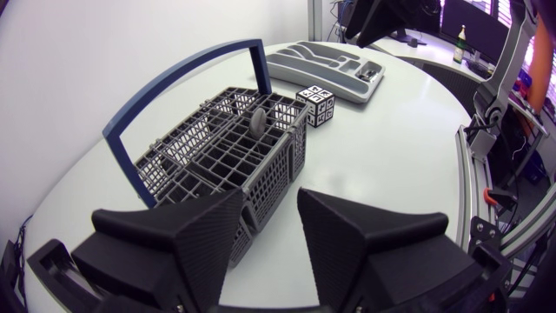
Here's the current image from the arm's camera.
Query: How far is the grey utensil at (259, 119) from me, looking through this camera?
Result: 21.0 centimetres.
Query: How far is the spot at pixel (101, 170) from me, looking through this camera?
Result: 36.4 centimetres.
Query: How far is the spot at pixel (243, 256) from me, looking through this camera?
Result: 22.8 centimetres.
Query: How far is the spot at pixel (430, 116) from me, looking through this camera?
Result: 40.4 centimetres.
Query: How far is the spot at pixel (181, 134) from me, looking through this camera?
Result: 23.9 centimetres.
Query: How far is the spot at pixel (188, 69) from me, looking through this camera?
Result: 15.5 centimetres.
